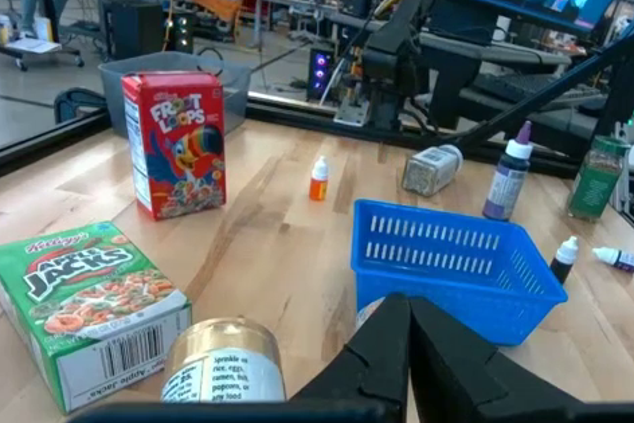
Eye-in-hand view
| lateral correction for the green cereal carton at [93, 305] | left |
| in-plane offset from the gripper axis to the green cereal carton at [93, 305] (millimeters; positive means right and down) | (-175, 71) |
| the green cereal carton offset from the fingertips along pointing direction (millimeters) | 131 |
